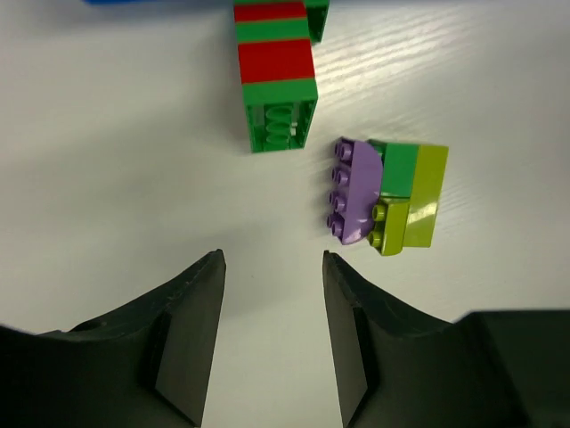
Report the depth value at the long green brick @ (289, 28). Reply in plain English.
Along the camera's viewing axis, the long green brick @ (289, 28) is 15.1 cm out.

In the left-right direction, how far is the yellow-green brick @ (432, 156) from the fingers? Reply in plain English.
I need to move sideways to line up with the yellow-green brick @ (432, 156), and the move is 9.2 cm to the right.

Say whether the arm needs to shift left or right to align with the purple brick @ (357, 174). Reply in plain English.
In this image, the purple brick @ (357, 174) sits on the gripper's right.

Camera-to-purple brick @ (357, 174) range? Reply in plain English.
The purple brick @ (357, 174) sits 20.3 cm from the camera.

